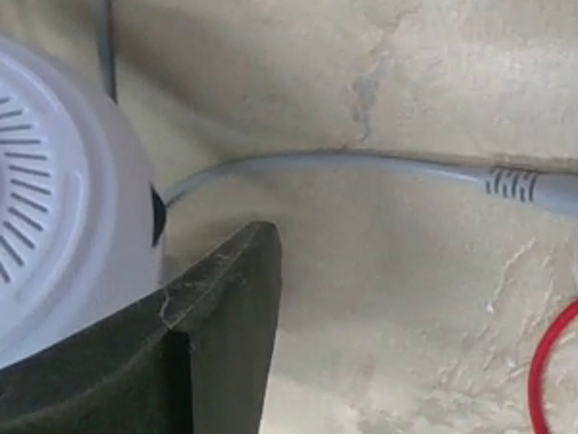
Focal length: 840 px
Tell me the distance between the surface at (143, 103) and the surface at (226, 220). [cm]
Around 4.1 cm, point to point.

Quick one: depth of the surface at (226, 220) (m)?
About 0.251 m.

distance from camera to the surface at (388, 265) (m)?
The surface at (388, 265) sits about 0.223 m away.

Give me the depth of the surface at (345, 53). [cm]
18.6 cm, roughly.

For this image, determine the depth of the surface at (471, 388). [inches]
Looks like 9.2 in.

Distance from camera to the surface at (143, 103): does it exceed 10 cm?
Yes

